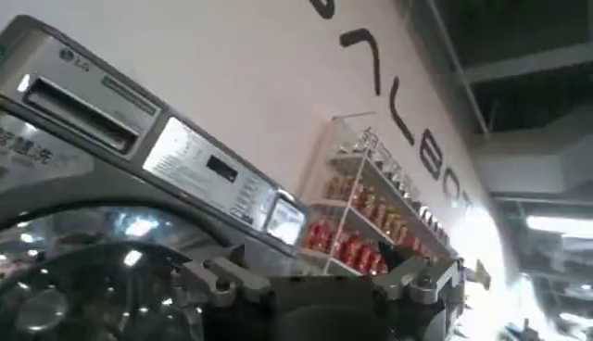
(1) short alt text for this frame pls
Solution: Tilted wrist-cam view of a washer and drink shelves
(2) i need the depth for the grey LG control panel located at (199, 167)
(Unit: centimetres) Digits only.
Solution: 59.6
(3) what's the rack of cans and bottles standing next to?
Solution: It's against the white wall, just past the grey washing machine.
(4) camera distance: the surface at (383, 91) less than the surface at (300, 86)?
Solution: No
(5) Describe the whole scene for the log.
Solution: The view is tilted, with a grey front-loading washing machine on the left and a white rack of red, gold and silver drink containers beyond it. A white wall with large dark lettering runs behind them, and bright lights hang under a dark ceiling on the right. Dark gripper parts show along the bottom edge.
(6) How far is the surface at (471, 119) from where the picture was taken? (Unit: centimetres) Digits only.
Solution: 505.5
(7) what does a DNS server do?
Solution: It translates domain names into IP addresses so computers can find each other on a network.
